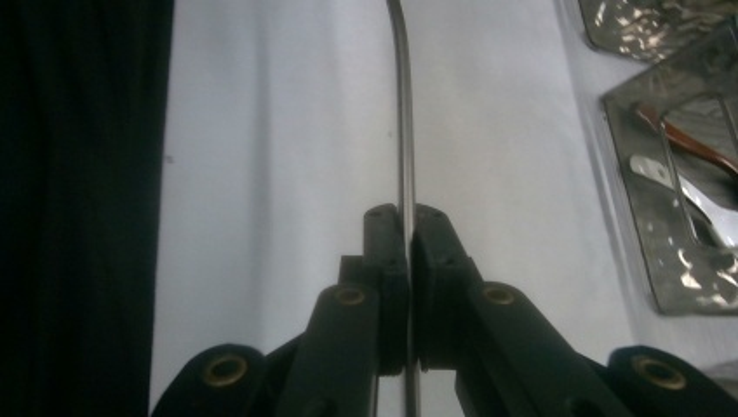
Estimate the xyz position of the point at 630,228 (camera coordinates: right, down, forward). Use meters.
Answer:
(0.165, 0.011, 0.234)

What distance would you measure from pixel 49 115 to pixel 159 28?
2.33 inches

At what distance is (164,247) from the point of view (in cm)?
13.5

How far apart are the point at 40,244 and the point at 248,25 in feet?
0.41

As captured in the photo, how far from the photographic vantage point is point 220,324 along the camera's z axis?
0.14 meters

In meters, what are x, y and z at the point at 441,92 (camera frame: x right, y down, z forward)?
(0.040, -0.064, 0.204)

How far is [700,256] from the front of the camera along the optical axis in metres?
0.20

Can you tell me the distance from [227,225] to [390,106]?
0.320ft

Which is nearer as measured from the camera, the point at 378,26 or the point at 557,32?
the point at 378,26

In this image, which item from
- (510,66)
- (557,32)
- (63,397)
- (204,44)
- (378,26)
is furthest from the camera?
(557,32)

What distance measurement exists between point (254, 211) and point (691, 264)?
9.06 inches

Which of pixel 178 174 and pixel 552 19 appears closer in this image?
pixel 178 174

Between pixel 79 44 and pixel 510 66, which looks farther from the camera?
pixel 510 66

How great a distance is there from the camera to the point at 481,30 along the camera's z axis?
22.9cm

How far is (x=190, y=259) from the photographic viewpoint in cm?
13.7

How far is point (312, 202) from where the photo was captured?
16.0cm

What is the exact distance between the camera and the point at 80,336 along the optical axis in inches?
5.37

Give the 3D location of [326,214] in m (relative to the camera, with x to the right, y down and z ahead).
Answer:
(-0.018, 0.002, 0.161)

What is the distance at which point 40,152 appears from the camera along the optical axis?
0.505 ft

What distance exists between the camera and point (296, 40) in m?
0.18

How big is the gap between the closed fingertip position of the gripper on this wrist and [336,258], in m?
0.05

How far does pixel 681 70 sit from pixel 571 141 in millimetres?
65

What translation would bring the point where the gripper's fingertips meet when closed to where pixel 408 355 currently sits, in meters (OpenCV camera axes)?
(0.000, 0.024, -0.029)

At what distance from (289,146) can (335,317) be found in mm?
111

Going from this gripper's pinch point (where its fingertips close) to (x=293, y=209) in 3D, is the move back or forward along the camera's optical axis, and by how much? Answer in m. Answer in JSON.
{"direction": "forward", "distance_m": 0.044}

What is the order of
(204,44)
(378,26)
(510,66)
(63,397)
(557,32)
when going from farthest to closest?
(557,32) → (510,66) → (378,26) → (204,44) → (63,397)

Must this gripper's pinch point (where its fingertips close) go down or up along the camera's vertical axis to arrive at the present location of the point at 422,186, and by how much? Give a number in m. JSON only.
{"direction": "up", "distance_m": 0.020}
